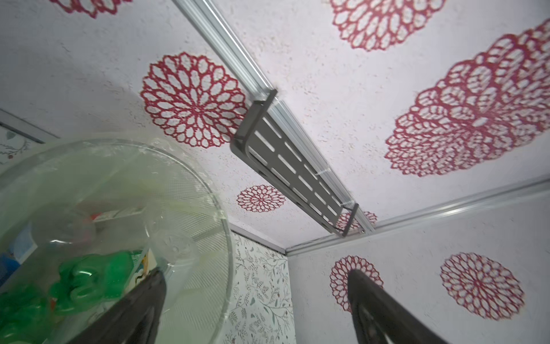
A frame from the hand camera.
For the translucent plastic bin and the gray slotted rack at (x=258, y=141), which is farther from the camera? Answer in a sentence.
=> The gray slotted rack is further away.
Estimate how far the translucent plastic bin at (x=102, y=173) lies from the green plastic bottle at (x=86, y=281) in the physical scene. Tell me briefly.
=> About 13.1 cm apart.
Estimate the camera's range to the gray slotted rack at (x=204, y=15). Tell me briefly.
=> Roughly 27.9 cm from the viewpoint.
